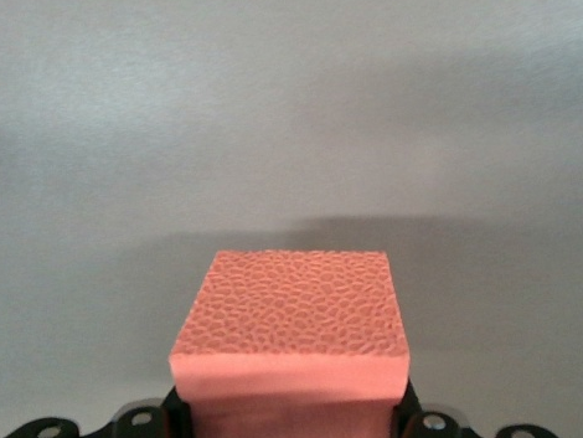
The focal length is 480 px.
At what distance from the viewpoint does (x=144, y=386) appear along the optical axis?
25.7 cm

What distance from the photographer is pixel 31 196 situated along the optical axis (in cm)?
23.6

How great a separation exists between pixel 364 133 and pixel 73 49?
5.23 inches

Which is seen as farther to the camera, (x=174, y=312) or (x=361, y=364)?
(x=174, y=312)

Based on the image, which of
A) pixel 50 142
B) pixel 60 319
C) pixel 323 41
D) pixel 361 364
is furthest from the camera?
pixel 60 319

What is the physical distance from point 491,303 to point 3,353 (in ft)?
0.817

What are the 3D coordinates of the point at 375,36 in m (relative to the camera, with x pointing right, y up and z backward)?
(0.036, 0.078, -0.202)

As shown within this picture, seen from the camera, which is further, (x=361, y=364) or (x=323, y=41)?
(x=323, y=41)

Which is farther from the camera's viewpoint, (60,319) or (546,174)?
(60,319)

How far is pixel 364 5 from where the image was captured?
0.199m

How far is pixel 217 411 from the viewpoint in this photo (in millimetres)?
125

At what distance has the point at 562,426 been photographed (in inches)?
9.51

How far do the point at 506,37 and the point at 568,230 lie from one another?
0.093 meters

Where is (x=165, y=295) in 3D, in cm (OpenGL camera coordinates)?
(-6.1, -3.8, -24.2)

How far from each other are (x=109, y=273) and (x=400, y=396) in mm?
167

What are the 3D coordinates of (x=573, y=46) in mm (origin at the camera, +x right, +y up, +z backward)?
(121, 74, -195)

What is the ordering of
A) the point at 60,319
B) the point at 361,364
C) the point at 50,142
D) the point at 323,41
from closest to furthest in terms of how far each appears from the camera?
1. the point at 361,364
2. the point at 323,41
3. the point at 50,142
4. the point at 60,319

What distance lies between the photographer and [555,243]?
0.217m

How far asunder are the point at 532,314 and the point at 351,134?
0.411ft

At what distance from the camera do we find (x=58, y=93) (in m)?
0.222

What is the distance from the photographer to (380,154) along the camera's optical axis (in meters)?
0.215

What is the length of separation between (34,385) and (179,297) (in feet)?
0.312

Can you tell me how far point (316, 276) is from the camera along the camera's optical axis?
0.506 feet
